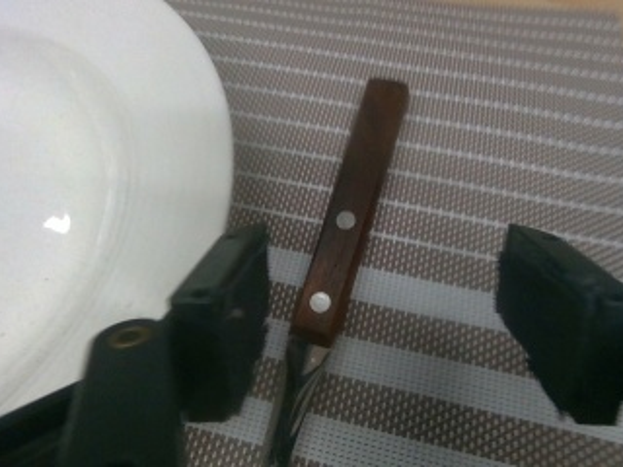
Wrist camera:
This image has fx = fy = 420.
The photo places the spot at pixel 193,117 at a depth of 12.0 cm.
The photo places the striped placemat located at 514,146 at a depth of 14.8 cm.
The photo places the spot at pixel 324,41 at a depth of 18.2 cm.
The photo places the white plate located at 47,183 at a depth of 14.5 cm.
